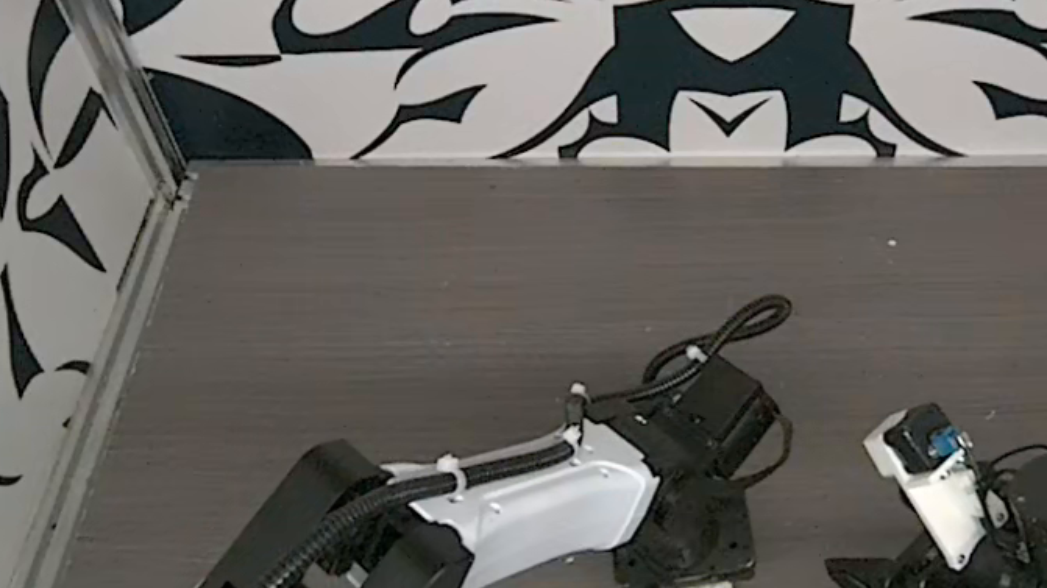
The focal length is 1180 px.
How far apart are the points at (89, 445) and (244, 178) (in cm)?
31.4
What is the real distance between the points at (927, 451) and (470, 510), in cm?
27.2
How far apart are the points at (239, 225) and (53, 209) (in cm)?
19.0
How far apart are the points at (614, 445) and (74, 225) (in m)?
0.704
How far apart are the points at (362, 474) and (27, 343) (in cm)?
65.3
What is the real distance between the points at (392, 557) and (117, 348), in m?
0.775
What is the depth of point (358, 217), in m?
1.255
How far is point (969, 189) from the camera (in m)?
1.249
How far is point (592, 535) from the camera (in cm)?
64.9
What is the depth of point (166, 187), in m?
1.256
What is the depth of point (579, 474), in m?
0.627
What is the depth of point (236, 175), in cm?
124.0
